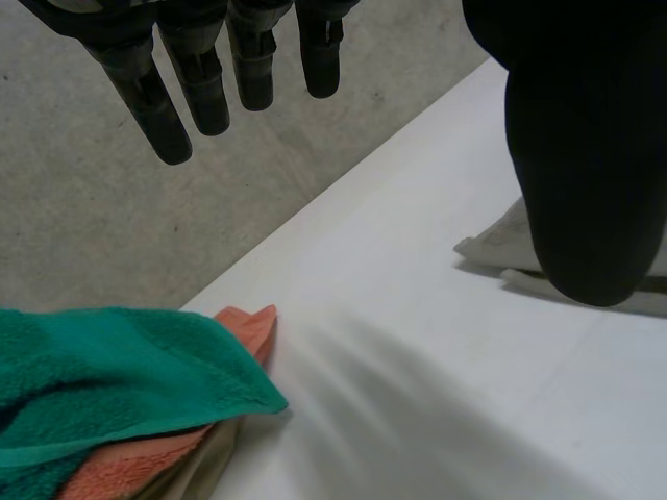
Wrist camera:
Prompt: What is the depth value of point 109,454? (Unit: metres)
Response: 0.194

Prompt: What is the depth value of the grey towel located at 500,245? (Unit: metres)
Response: 0.271

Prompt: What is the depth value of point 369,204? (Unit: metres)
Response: 0.525

